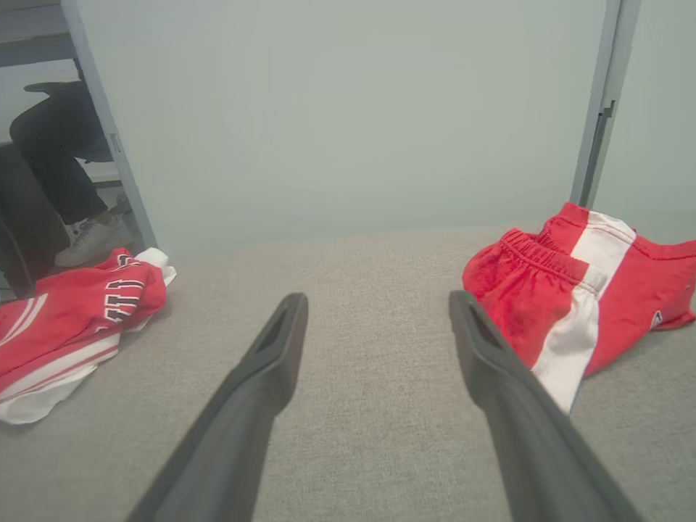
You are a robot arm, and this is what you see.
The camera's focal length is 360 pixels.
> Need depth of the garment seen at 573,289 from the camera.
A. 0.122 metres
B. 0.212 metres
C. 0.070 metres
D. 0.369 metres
B. 0.212 metres
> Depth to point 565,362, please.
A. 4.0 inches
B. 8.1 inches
B. 8.1 inches
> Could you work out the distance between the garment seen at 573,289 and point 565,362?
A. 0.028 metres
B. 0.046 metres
B. 0.046 metres
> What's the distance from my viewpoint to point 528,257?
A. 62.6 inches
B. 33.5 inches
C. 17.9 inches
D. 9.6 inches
D. 9.6 inches
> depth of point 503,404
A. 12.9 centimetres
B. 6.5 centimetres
B. 6.5 centimetres
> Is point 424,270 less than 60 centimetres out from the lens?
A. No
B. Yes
B. Yes
